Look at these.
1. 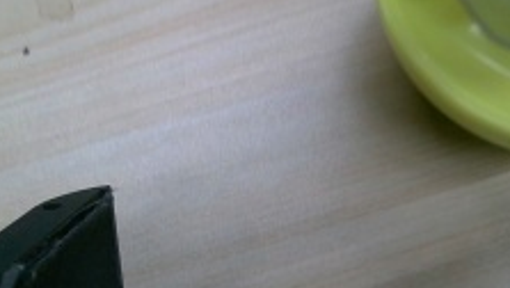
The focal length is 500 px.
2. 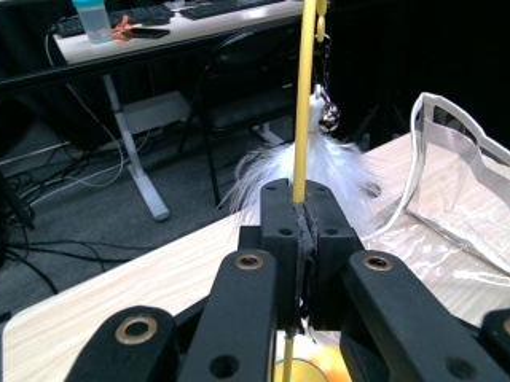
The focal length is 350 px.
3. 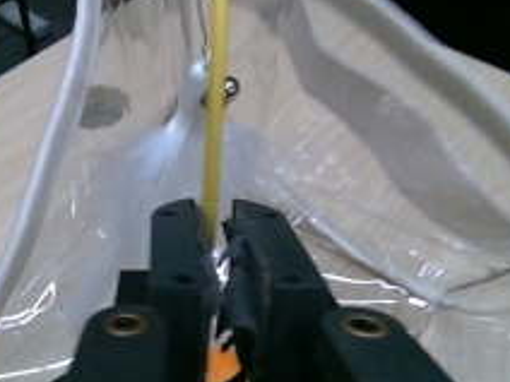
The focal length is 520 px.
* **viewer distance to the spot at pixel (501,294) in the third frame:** 32.9 cm.
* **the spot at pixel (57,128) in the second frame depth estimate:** 191.8 cm.
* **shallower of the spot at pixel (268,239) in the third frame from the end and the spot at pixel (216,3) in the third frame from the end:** The spot at pixel (268,239) in the third frame from the end.
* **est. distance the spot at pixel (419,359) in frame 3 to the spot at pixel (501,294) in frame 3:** 29.0 cm.
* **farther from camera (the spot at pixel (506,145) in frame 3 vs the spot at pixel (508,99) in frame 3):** The spot at pixel (508,99) in frame 3.
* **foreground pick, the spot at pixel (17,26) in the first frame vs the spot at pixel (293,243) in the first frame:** The spot at pixel (293,243) in the first frame.
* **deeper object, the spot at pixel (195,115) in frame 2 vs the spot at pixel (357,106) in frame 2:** The spot at pixel (357,106) in frame 2.
